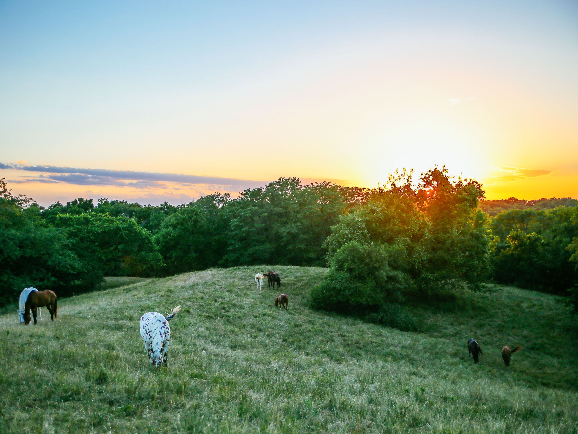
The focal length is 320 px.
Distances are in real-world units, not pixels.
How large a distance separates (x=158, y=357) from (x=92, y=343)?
10.8 ft

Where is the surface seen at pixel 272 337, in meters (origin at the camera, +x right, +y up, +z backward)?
(-0.84, -6.02, -15.73)

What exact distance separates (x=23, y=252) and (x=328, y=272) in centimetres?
2793

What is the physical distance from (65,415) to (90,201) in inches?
3132

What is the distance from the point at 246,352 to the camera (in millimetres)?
12108

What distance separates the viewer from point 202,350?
11234 mm

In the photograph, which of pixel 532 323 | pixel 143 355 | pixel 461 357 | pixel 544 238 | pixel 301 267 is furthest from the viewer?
pixel 544 238

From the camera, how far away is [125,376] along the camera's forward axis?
258 inches

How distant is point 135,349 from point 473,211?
104ft

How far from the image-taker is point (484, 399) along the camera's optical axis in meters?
8.56

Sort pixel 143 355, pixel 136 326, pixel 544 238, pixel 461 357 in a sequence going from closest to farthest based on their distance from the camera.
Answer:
pixel 143 355
pixel 136 326
pixel 461 357
pixel 544 238

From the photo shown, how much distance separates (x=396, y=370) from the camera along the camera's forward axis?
12327mm

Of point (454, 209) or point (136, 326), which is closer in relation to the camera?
point (136, 326)

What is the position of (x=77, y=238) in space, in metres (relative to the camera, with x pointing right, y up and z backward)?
(-25.69, -2.66, -37.23)

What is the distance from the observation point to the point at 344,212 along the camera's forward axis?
158 ft

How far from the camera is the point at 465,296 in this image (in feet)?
104

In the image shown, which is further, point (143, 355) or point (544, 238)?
point (544, 238)

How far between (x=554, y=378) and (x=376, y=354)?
8921mm

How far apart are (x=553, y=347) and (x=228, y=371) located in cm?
2392

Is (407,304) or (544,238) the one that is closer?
(407,304)

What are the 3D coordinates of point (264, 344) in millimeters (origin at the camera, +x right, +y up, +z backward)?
(-1126, -5762, -14249)

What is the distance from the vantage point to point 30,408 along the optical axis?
496cm

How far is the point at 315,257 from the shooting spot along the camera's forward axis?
159ft
